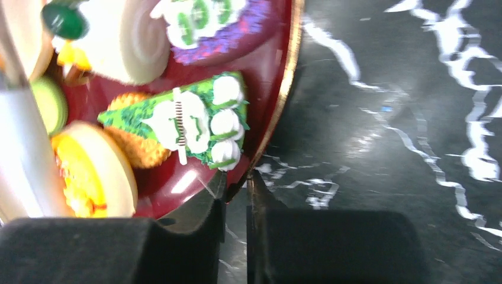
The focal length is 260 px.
Q1. how far in front of the tool tip is the plate at [170, 183], along the approach
A1. roughly 1.0 cm

Q2. How far do the fingertips need to slide left or right to match up with the plate at [170, 183]?
A2. left 4.7 cm

